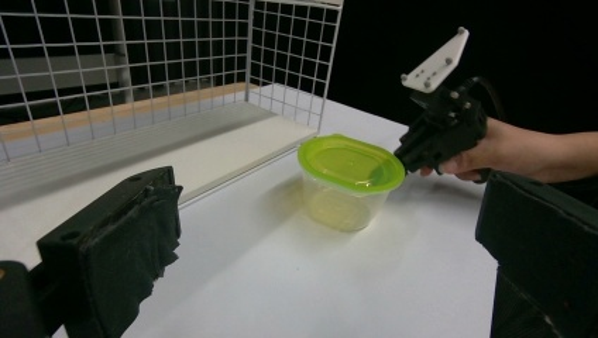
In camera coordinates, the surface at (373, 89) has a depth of 812 millimetres.
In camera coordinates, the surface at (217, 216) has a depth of 295 millimetres.
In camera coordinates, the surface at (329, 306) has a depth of 226 millimetres.
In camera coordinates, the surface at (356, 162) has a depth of 333 millimetres.
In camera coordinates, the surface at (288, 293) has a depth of 230 millimetres.
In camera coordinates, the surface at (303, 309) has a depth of 221 millimetres.
